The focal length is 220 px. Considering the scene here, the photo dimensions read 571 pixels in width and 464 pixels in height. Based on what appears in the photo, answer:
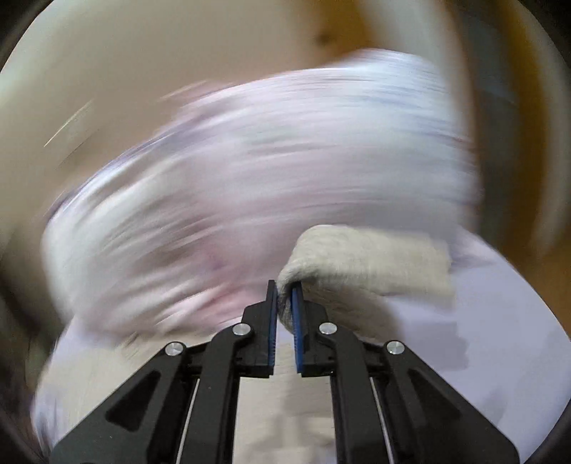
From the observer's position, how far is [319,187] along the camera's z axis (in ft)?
0.828

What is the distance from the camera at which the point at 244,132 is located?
26.9 centimetres

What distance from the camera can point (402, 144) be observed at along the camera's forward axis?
0.759ft

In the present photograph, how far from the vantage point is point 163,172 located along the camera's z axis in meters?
0.290

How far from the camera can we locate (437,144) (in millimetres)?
228

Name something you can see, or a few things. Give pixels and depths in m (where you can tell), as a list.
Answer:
- pillow (267, 178): 0.265 m
- sweater (360, 264)

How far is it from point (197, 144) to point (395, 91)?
1.025ft

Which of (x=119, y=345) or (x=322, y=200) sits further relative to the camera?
(x=119, y=345)

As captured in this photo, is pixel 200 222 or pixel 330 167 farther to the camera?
pixel 200 222

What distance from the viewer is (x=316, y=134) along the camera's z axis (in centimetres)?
24.4

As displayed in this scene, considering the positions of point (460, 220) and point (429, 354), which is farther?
point (460, 220)

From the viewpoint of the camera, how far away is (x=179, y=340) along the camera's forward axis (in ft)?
1.043

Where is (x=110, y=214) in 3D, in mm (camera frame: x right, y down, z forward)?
(-288, -32, 278)

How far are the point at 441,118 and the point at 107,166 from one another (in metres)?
0.570

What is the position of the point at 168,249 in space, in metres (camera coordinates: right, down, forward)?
(-0.181, 0.025, 0.308)

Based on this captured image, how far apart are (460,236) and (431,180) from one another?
0.429ft

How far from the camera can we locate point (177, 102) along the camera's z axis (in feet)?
1.108

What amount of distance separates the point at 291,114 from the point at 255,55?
0.210 meters
